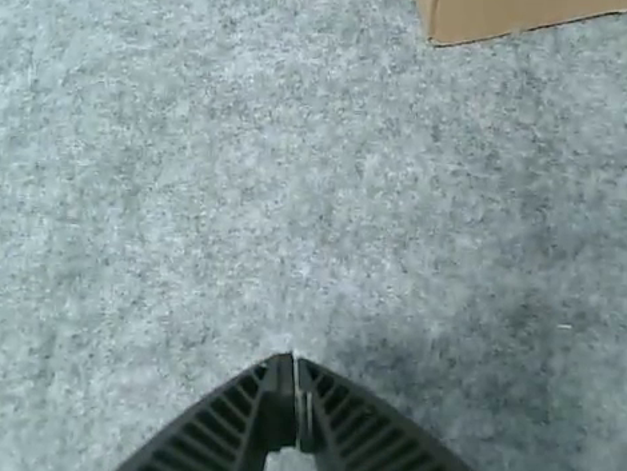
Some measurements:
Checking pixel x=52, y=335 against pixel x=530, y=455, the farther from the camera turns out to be pixel x=52, y=335.
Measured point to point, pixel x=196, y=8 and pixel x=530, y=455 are 19 centimeters apart.
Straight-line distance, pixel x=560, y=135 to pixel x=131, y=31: 15 centimeters.
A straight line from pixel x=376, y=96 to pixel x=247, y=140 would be 5 centimeters long.
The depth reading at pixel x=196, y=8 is 23 centimeters.
